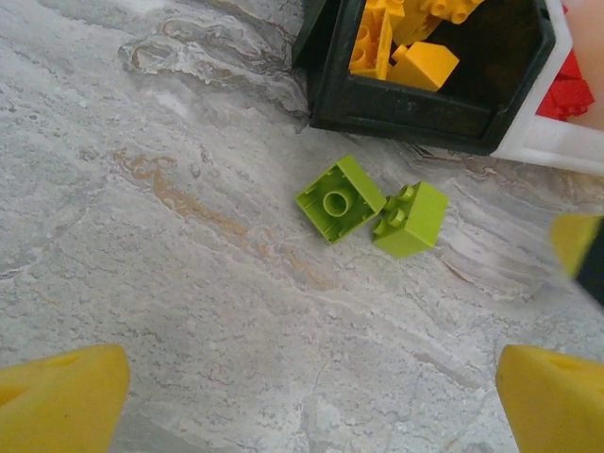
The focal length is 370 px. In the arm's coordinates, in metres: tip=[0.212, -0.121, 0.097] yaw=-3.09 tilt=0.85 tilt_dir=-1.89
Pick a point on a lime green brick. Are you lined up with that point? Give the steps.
Lime green brick: at (343, 200)
Going straight down, the gripper lands at: (240, 361)
Error right in the image ≈ 0.042 m
Error up in the image ≈ 0.077 m
Image right, in the arm's axes = (cos(yaw), sin(yaw)) = (cos(-3.09), sin(-3.09)) = (-0.999, -0.052)
Image up, in the arm's axes = (-sin(yaw), cos(yaw)) = (0.052, -0.999)
Move = error right × image right + error up × image up = 0.042 × (-0.999, -0.052) + 0.077 × (0.052, -0.999) = (-0.038, -0.079) m
New position = tip + move = (0.212, -0.121) + (-0.038, -0.079) = (0.174, -0.200) m
Distance to move = √((-0.038)² + (-0.079)²) = 0.088 m
Lined up (within 0.02 m)? 0.088 ≥ 0.02, so no
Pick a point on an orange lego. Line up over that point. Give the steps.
Orange lego: at (370, 57)
Going straight down, the gripper lands at: (240, 361)
Error right in the image ≈ 0.055 m
Error up in the image ≈ 0.162 m
Image right, in the arm's axes = (cos(yaw), sin(yaw)) = (cos(-3.09), sin(-3.09)) = (-0.999, -0.052)
Image up, in the arm's axes = (-sin(yaw), cos(yaw)) = (0.052, -0.999)
Move = error right × image right + error up × image up = 0.055 × (-0.999, -0.052) + 0.162 × (0.052, -0.999) = (-0.047, -0.165) m
New position = tip + move = (0.212, -0.121) + (-0.047, -0.165) = (0.165, -0.286) m
Distance to move = √((-0.047)² + (-0.165)²) = 0.172 m
Lined up to begin with (within 0.02 m)? 0.172 ≥ 0.02, so no
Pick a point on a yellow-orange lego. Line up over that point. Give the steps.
Yellow-orange lego: at (425, 66)
Going straight down, the gripper lands at: (240, 361)
Error right in the image ≈ 0.088 m
Error up in the image ≈ 0.162 m
Image right, in the arm's axes = (cos(yaw), sin(yaw)) = (cos(-3.09), sin(-3.09)) = (-0.999, -0.052)
Image up, in the arm's axes = (-sin(yaw), cos(yaw)) = (0.052, -0.999)
Move = error right × image right + error up × image up = 0.088 × (-0.999, -0.052) + 0.162 × (0.052, -0.999) = (-0.079, -0.166) m
New position = tip + move = (0.212, -0.121) + (-0.079, -0.166) = (0.133, -0.287) m
Distance to move = √((-0.079)² + (-0.166)²) = 0.184 m
Lined up to begin with (within 0.02 m)? 0.184 ≥ 0.02, so no
